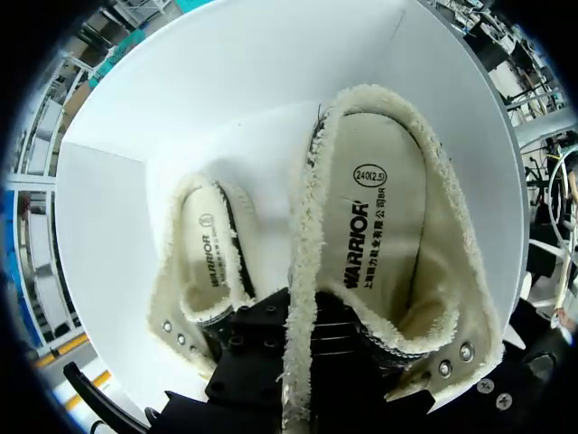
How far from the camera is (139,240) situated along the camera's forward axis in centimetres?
16.9

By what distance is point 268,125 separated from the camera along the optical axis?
182mm

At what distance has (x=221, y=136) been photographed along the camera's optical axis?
0.183m

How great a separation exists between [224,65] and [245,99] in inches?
2.05

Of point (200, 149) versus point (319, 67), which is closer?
point (319, 67)

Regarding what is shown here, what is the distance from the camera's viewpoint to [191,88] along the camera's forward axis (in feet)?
0.350

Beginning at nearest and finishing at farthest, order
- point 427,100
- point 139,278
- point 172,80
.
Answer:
point 172,80, point 139,278, point 427,100

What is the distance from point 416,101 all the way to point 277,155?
0.208m

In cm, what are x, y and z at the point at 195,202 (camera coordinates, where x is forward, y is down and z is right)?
(15.1, -1.8, -8.7)

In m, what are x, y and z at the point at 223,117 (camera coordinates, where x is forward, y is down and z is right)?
(0.168, -0.109, -0.074)

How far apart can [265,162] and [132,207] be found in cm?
16.8

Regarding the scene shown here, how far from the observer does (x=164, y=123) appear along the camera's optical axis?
0.135 metres

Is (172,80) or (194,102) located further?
(194,102)

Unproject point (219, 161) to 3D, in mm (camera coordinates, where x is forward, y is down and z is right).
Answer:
(185, -65, -80)

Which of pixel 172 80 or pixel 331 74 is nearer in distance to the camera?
pixel 172 80

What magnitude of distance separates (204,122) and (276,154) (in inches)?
3.39

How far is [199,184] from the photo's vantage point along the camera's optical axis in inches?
5.84

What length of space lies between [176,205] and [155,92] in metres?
0.103

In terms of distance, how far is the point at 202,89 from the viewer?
0.113 metres

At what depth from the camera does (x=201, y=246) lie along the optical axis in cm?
15.3

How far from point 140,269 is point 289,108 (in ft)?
0.818

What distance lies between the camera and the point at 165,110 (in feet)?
0.390

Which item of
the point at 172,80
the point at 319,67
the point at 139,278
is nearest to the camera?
the point at 172,80
